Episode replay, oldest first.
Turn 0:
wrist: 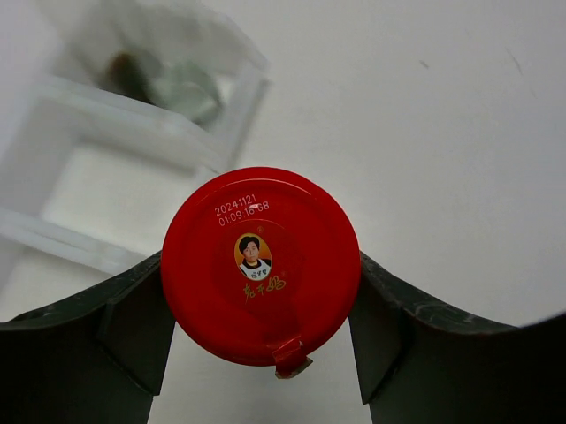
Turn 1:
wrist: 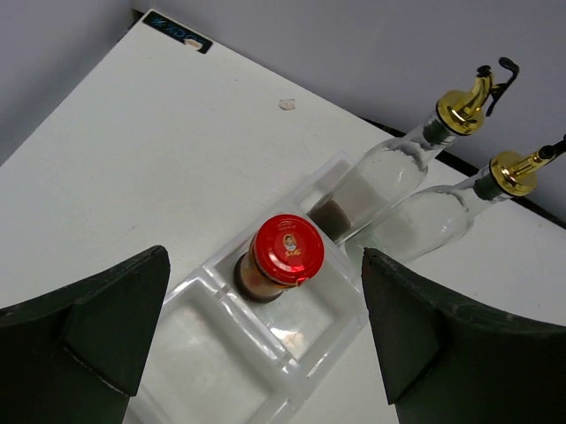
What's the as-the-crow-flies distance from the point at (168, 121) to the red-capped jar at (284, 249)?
~28.8 centimeters

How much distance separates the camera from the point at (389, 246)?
~35.9 centimeters

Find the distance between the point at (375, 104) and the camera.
~60.2 centimeters

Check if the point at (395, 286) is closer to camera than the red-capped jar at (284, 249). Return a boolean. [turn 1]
True

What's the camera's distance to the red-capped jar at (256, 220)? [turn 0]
~11.0 centimeters

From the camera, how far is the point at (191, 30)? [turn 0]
~33.8 centimeters

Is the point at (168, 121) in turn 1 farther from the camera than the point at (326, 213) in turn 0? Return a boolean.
True

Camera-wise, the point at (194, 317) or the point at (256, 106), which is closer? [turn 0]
The point at (194, 317)

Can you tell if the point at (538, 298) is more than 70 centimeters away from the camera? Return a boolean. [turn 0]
False

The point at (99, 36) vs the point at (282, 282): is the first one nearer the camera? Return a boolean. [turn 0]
False

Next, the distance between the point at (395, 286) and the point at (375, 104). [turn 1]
~55.6 centimeters

